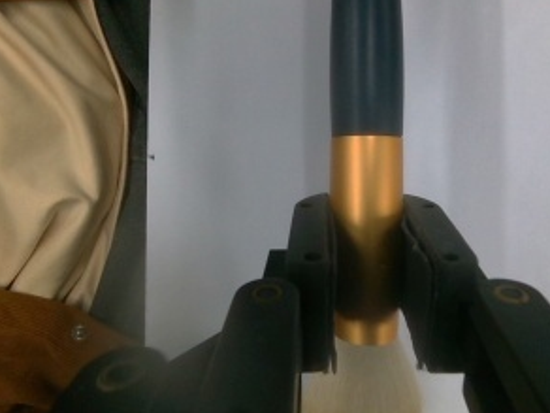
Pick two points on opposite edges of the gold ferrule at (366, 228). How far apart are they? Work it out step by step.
Physical size ≈ 4.4 cm
Endpoints: (366, 136), (366, 344)
Apparent size = 344 - 136 = 208 px
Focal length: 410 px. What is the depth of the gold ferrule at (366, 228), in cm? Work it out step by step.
Distance = focal length * physical size / apparent size = 410 * 4.4 / 208 = 8.7 cm
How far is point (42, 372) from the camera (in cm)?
26.9
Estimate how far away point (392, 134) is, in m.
0.08
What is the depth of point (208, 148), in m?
0.17
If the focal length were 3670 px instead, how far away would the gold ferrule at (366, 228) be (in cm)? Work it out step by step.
Distance = focal length * physical size / apparent size = 3670 * 4.4 / 208 = 77.6 cm
